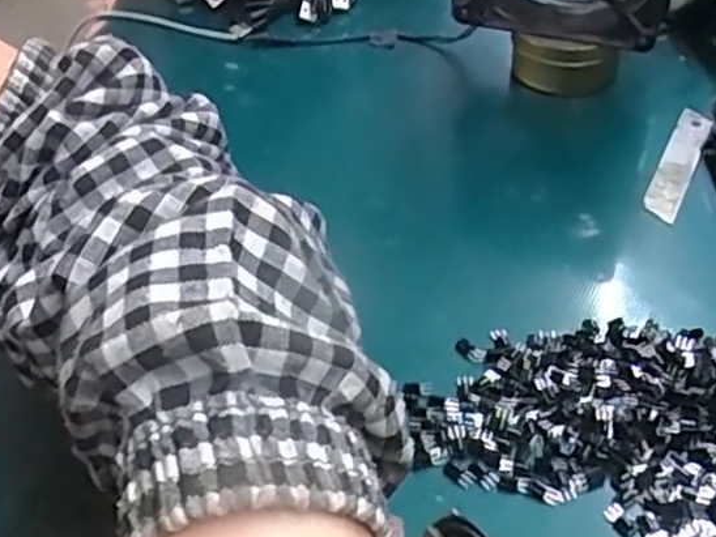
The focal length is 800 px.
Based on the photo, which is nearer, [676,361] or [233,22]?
[676,361]

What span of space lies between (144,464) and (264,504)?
0.028 metres

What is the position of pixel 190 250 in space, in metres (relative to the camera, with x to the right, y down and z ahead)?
(-0.039, -0.004, 0.189)

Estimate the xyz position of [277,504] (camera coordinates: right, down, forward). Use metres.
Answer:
(-0.016, 0.047, 0.161)

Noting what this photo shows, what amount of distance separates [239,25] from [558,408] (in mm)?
363

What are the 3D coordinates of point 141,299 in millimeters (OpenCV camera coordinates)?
(-48, 7, 180)

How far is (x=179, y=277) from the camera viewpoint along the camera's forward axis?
18.4cm

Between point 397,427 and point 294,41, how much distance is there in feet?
1.313

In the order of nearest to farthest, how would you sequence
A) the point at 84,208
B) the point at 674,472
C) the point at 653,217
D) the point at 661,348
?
1. the point at 84,208
2. the point at 674,472
3. the point at 661,348
4. the point at 653,217

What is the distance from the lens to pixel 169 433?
0.169 meters

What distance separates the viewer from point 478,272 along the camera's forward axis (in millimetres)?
580

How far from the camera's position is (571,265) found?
52.6cm

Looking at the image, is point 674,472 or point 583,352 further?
point 583,352

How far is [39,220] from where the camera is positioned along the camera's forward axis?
0.256 metres

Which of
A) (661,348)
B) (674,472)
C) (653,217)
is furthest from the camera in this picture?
(653,217)

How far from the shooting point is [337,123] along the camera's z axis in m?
0.549

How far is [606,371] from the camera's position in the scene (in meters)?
0.321

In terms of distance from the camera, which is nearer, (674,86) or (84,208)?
(84,208)

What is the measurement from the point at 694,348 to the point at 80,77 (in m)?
0.258

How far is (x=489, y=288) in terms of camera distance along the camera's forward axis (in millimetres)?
579

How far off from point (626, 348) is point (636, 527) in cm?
7.7

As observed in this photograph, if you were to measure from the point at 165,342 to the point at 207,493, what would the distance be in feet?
0.109

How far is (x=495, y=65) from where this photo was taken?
49.5 centimetres
